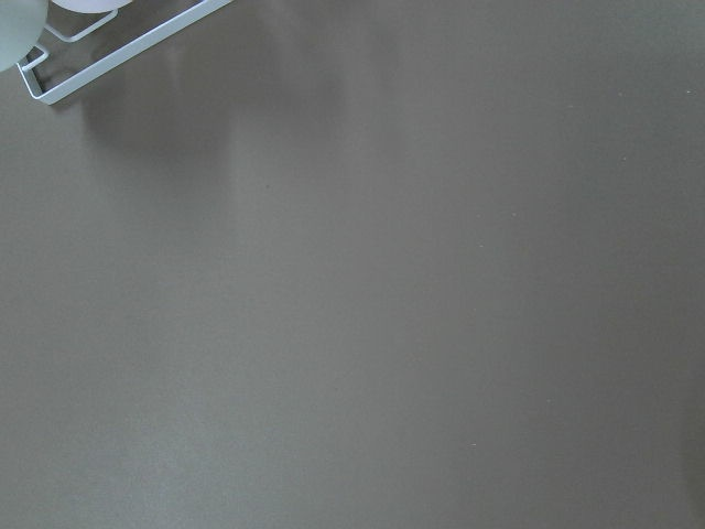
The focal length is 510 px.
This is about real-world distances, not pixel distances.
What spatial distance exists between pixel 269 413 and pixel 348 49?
0.266 metres

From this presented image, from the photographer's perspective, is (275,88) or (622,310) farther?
(275,88)

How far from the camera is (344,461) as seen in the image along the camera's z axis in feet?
1.197

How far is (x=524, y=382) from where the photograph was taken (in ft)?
1.148

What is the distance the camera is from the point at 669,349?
33.9 cm

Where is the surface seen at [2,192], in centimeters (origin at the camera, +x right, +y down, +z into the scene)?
(-26.8, -5.8, 39.0)

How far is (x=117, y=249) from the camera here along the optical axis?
381 mm

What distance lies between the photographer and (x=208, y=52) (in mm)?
371

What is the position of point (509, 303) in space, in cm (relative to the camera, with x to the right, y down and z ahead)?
(10.7, 2.5, 35.0)

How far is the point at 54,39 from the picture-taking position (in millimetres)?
380

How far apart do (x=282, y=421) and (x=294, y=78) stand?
0.245m

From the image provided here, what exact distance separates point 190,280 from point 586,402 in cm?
29.0

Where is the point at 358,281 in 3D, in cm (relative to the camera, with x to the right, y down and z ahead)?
(0.4, 1.0, 36.2)

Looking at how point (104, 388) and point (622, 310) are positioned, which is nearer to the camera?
point (622, 310)

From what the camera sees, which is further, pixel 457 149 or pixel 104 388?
pixel 104 388

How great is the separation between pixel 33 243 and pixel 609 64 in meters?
0.433

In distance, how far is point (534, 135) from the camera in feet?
1.138

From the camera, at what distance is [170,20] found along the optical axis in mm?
362

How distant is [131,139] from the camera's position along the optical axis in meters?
0.379

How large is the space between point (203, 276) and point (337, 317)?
103 mm

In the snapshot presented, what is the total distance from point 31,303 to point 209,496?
199 mm
